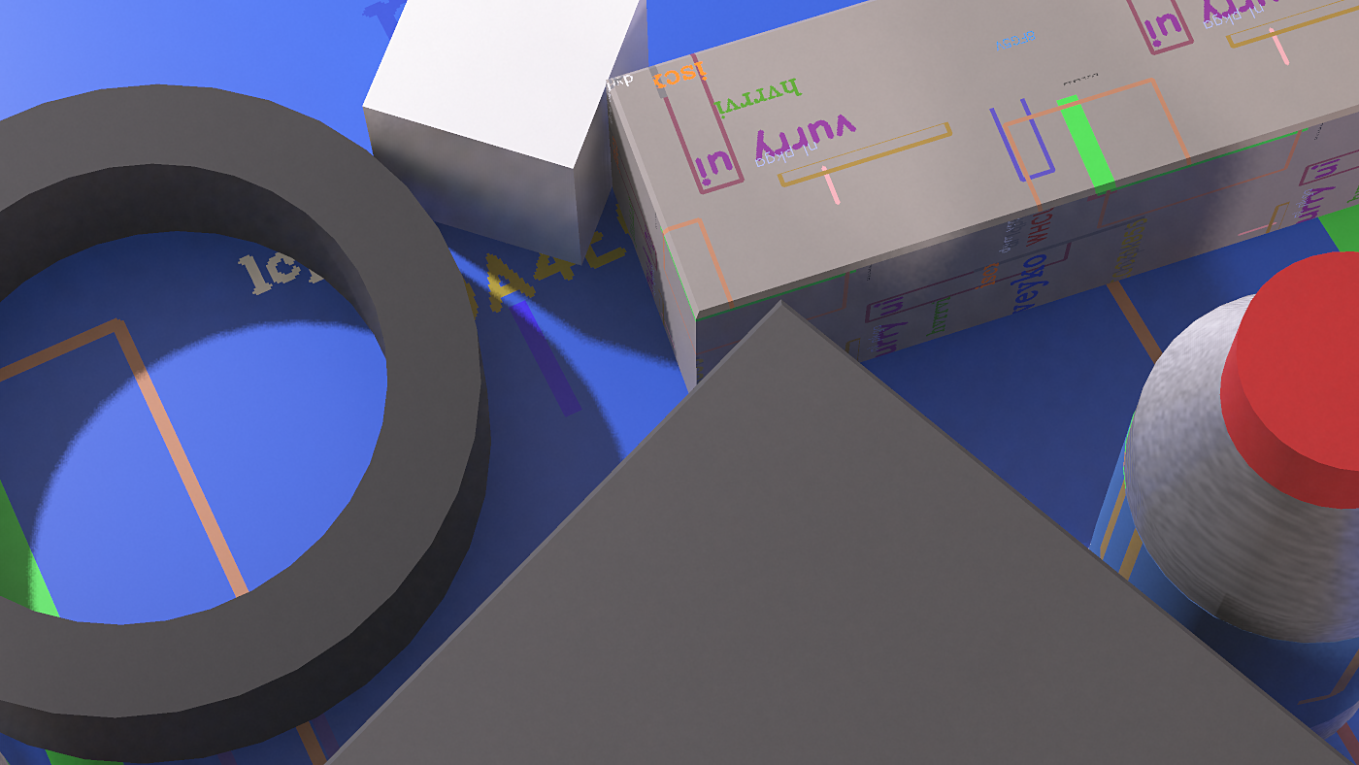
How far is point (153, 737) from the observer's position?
1.468ft

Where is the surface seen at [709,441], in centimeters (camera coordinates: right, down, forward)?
(0.4, 0.7, 38.5)

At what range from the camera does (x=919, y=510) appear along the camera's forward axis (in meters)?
0.38

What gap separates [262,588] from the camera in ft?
1.46

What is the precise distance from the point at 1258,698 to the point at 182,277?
0.663ft

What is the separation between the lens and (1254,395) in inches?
14.75

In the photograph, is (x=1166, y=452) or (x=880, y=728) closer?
(x=880, y=728)

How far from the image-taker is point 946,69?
462mm

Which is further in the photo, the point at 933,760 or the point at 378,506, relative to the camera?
the point at 378,506

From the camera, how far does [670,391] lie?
0.48 m

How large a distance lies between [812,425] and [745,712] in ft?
0.13

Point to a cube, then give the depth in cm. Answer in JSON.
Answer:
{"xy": [506, 114], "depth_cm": 46.4}

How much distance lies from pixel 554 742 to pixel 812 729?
1.24 inches

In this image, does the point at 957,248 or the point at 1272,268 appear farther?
the point at 1272,268

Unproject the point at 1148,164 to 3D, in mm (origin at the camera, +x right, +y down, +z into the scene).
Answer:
(71, -33, 455)

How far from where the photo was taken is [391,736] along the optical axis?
14.57 inches

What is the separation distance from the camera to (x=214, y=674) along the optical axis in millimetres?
439

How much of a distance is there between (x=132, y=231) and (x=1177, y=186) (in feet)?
0.55
